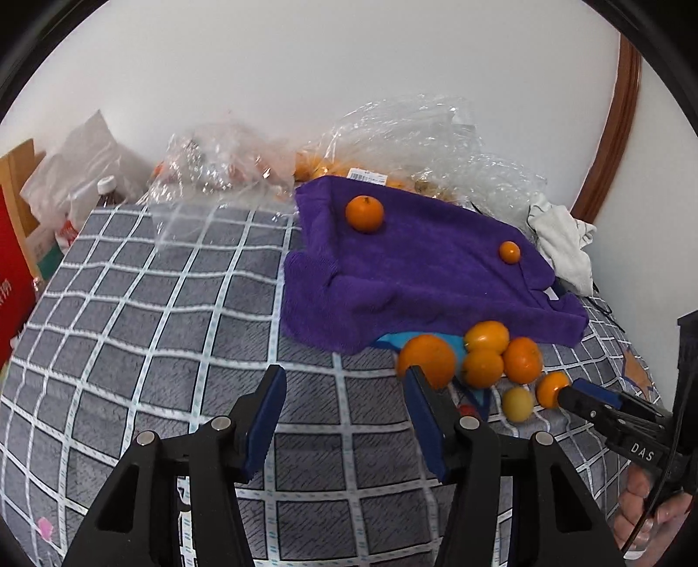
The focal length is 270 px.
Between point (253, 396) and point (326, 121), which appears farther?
point (326, 121)

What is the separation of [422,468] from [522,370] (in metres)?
0.119

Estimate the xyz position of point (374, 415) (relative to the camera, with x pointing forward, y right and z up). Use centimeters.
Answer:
(15.0, 1.8, -6.8)

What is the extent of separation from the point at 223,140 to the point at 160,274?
0.199 meters

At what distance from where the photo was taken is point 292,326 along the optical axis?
175mm

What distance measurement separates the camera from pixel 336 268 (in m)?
0.174

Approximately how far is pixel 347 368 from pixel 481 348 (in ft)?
0.336

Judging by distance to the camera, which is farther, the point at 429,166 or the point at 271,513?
the point at 429,166

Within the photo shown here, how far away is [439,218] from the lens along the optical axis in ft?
1.148

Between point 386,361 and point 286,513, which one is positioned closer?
point 286,513

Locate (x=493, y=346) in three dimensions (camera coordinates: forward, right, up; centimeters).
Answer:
(18.9, 11.8, -3.5)

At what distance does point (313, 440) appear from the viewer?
13.2cm

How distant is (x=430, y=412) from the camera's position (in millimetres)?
82

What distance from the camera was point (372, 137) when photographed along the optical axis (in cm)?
37.6

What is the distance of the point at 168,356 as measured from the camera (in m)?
0.141

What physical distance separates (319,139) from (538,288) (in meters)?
0.396

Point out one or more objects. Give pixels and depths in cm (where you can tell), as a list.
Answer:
- small orange fruit (551, 388): 17.0 cm
- biggest orange (426, 360)
- round tangerine (364, 213): 27.2 cm
- grey checked bedspread (144, 331): 14.8 cm
- tiny orange fruit (509, 251): 32.5 cm
- rumpled purple towel (427, 283)

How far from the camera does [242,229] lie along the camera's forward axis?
0.817ft
